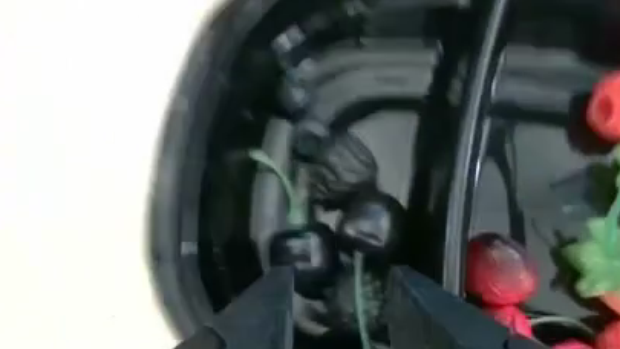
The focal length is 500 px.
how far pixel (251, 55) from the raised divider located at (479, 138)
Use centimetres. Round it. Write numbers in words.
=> eight centimetres
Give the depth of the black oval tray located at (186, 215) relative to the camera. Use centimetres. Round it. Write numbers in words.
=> fourteen centimetres
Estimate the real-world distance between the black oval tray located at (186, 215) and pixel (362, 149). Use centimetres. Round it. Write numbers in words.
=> seven centimetres
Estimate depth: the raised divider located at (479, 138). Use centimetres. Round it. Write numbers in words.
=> fifteen centimetres
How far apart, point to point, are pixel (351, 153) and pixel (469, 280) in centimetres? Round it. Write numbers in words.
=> six centimetres
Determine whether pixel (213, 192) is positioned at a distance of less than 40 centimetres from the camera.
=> yes
